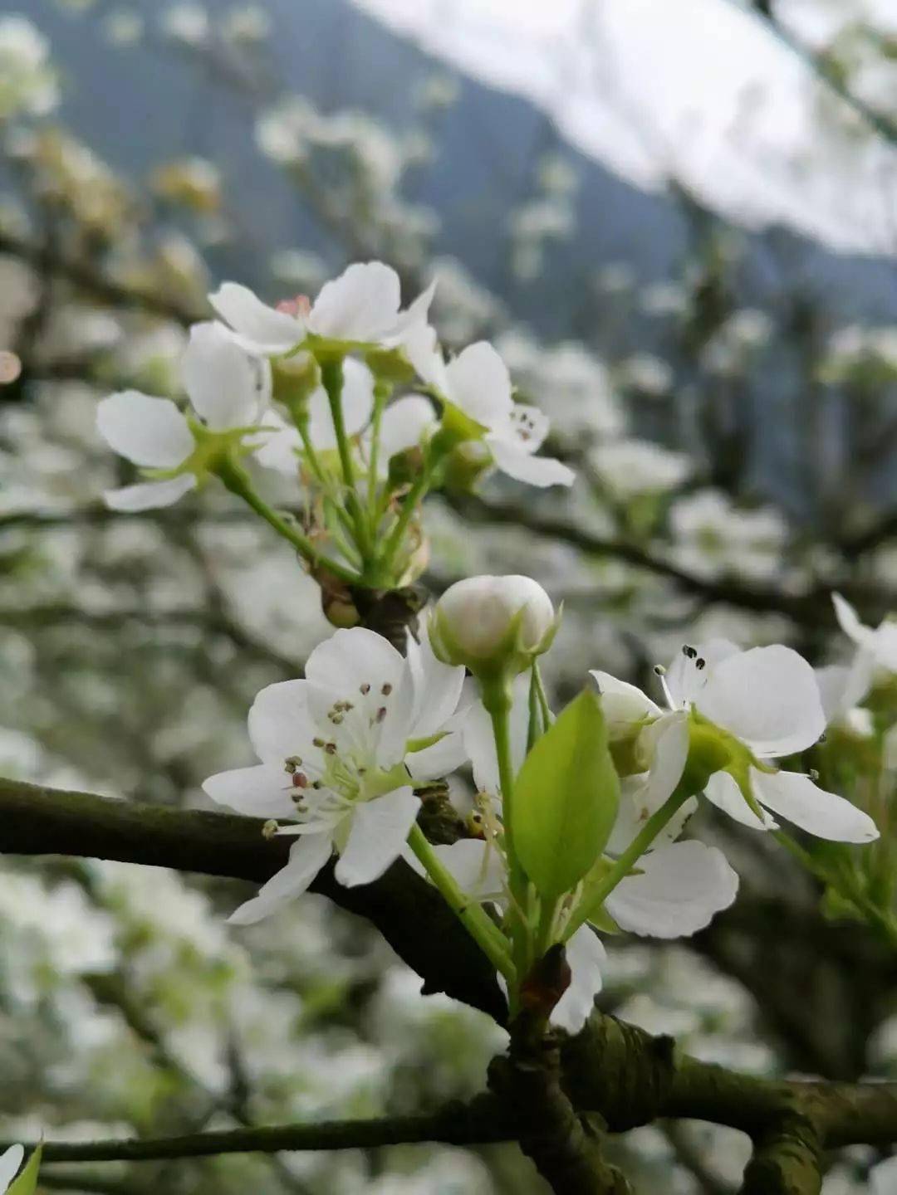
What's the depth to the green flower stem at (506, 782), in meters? Looks like 0.21 meters.
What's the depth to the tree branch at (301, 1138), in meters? Looks like 0.22 meters.
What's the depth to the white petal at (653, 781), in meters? Looks like 0.21 meters.
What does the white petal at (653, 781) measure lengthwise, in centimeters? That's around 2 centimeters.
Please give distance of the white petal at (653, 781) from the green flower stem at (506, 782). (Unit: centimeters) The distance is about 2 centimeters.
